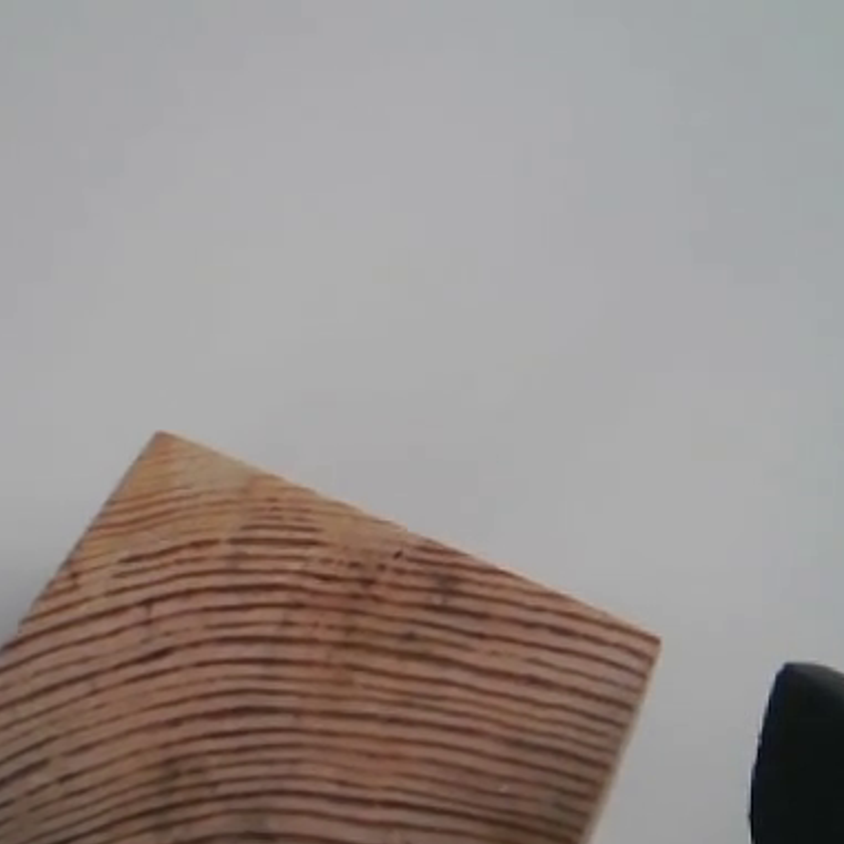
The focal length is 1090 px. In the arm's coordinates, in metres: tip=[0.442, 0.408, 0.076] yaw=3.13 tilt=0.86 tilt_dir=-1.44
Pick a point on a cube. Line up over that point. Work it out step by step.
Cube: at (282, 776)
Going straight down, the gripper lands at: (327, 815)
Gap right in the image ≈ -0.006 m
Gap up in the image ≈ 0.005 m
Image right, in the arm's axes = (cos(yaw), sin(yaw)) = (cos(3.13), sin(3.13)) = (-1.000, 0.012)
Image up, in the arm's axes = (-sin(yaw), cos(yaw)) = (-0.012, -1.000)
Move = gap right × image right + gap up × image up = -0.006 × (-1.000, 0.012) + 0.005 × (-0.012, -1.000) = (0.006, -0.005) m
Goal = tip + move = (0.442, 0.408) + (0.006, -0.005) = (0.448, 0.403) m
Length of the move = √(0.006² + (-0.005)²) = 0.008 m
Lined up before the move (within 0.02 m)? 0.008 < 0.02, so yes
